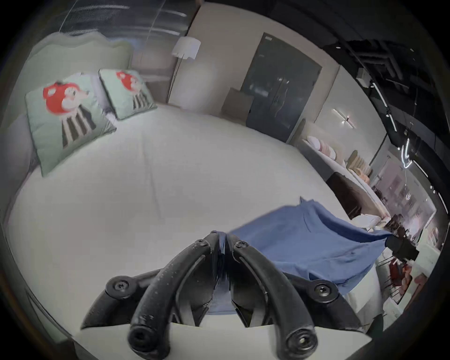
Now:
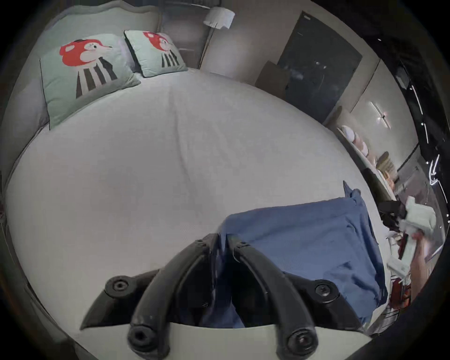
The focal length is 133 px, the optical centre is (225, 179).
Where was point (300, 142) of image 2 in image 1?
[256, 171]
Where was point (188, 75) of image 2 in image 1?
[158, 113]
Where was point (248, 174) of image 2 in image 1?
[209, 212]
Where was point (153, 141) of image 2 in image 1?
[138, 194]
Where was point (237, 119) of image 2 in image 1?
[200, 162]
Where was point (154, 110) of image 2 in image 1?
[133, 163]
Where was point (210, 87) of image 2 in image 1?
[178, 127]
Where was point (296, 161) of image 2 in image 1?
[250, 191]
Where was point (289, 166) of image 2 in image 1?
[243, 198]
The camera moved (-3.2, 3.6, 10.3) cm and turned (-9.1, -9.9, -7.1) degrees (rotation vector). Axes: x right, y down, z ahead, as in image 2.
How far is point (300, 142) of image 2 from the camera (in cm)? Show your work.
In image 1: (256, 171)
Lens distortion: too large to triangulate
Estimated depth ≈ 42.7 cm
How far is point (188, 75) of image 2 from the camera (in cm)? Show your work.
In image 1: (158, 113)
Lens distortion: too large to triangulate
Estimated depth ≈ 64.2 cm
